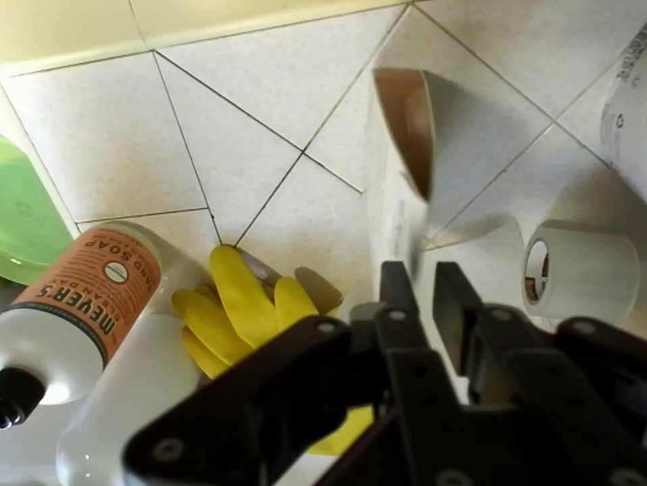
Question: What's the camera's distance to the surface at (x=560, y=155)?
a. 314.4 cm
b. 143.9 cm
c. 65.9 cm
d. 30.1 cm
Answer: d.

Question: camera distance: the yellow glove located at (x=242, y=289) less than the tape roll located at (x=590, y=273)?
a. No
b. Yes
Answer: a.

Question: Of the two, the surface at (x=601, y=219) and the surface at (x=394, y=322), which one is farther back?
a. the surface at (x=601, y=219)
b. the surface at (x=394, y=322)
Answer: a.

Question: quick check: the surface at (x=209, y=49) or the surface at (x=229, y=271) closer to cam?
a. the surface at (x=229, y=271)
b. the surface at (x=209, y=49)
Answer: b.

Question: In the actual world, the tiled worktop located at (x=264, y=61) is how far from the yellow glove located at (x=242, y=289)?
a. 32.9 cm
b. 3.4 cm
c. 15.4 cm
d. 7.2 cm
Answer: c.

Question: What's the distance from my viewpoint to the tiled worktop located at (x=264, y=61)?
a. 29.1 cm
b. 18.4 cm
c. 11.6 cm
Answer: a.

